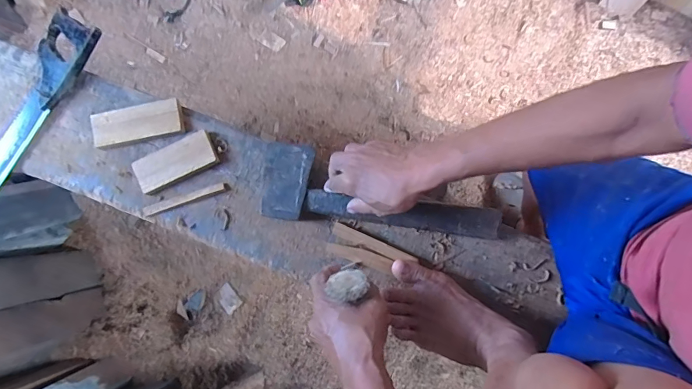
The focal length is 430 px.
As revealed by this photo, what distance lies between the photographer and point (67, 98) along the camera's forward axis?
0.674 meters

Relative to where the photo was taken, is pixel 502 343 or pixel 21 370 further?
pixel 21 370

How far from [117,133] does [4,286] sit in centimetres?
57.8

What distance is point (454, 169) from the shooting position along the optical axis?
1.474 feet

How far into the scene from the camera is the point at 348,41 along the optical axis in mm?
1306

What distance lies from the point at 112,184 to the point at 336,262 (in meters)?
0.365

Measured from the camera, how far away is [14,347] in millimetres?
865

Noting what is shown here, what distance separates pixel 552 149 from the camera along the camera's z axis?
0.396 meters

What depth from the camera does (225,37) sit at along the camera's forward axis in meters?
1.332

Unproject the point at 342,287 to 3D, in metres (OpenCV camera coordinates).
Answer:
(-0.004, 0.103, 0.472)

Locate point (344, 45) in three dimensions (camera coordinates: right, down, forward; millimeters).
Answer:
(-4, -459, 1306)

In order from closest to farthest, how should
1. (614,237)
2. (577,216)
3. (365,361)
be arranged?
(365,361) < (614,237) < (577,216)

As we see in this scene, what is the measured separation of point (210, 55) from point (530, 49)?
0.972 meters

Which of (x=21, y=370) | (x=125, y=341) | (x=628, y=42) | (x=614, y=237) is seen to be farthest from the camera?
(x=628, y=42)

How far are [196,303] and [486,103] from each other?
98.1 centimetres

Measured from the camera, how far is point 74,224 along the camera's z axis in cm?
118.2

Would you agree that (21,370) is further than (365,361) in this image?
Yes

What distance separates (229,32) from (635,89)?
1225mm

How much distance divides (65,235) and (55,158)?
0.591 m

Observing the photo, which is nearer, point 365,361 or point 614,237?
point 365,361

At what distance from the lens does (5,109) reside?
0.681 m

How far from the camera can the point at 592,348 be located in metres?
0.333

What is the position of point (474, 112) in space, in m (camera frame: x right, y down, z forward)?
(0.374, -0.240, 1.240)
